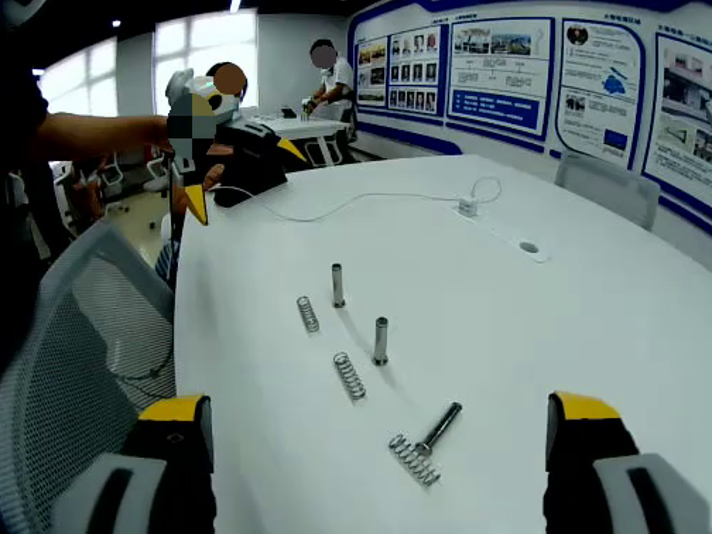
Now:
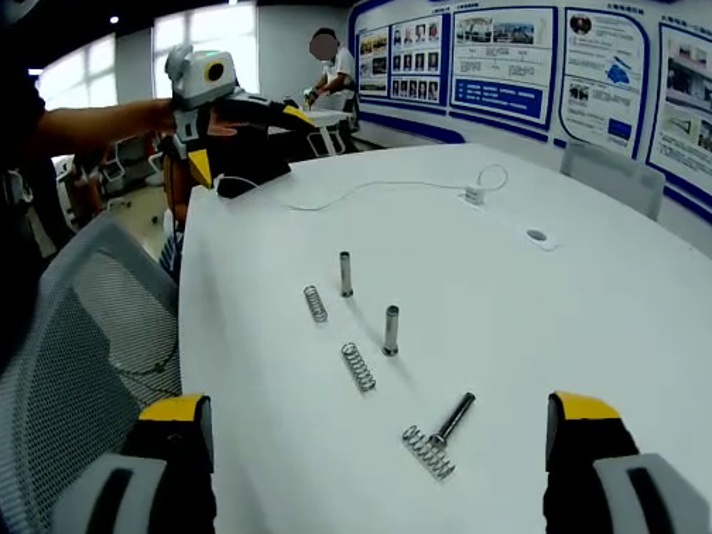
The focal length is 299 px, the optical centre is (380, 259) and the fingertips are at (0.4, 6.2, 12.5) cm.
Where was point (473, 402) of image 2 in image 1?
[459, 411]
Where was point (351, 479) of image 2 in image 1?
[340, 485]
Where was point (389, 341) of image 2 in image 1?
[378, 351]
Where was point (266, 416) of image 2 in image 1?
[260, 422]
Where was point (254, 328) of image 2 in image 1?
[249, 336]
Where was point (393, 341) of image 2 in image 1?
[383, 351]
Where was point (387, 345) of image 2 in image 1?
[377, 355]
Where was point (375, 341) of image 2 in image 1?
[365, 351]
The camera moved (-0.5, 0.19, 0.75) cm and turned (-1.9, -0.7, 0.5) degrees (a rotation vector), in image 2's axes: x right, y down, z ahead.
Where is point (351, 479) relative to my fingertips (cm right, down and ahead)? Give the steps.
Match in image 1: (340, 485)
Lens distortion: too large to triangulate
Estimated depth ≈ 18.1 cm
Right of the camera ≈ -2.3 cm
Down from the camera ≈ 16.8 cm
Offset = (right, down, depth) − fingertips = (-2.3, 16.8, 18.1) − (0.4, 6.2, 12.5) = (-2.7, 10.6, 5.6) cm
Between the fingers? no
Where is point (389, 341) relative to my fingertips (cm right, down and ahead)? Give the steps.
Match in image 1: (378, 351)
Lens distortion: small
Corrected for the turn = (378, 351) rotated by (1.9, 0.7, -0.5) degrees = (382, 340)
Disparity in x = 382 − 389 = -7 px, too small to triangulate
Estimated depth ≈ 28.1 cm
Right of the camera ≈ 0.8 cm
Down from the camera ≈ 7.9 cm
Offset = (right, down, depth) − fingertips = (0.8, 7.9, 28.1) − (0.4, 6.2, 12.5) = (0.4, 1.7, 15.6) cm
Between the fingers? no
